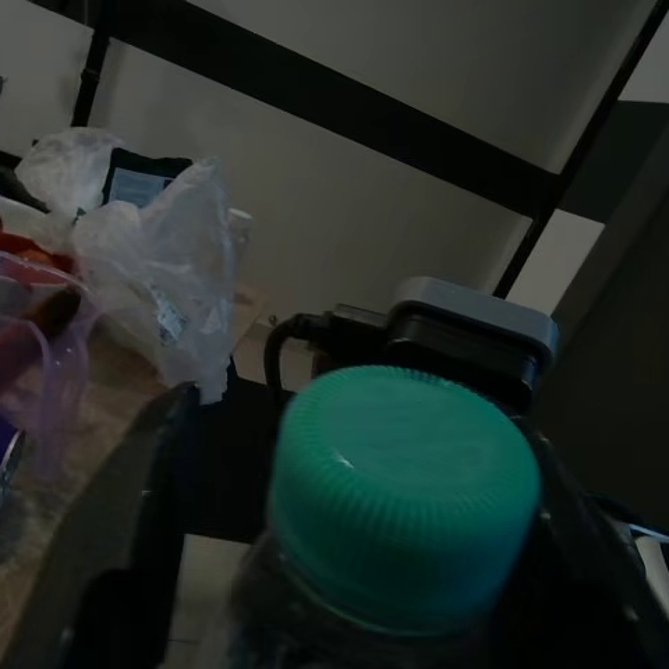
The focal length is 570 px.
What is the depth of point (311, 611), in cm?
7.5
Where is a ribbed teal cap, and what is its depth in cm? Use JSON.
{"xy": [404, 494], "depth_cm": 6.3}
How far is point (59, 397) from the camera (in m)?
0.369
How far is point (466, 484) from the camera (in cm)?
6.6
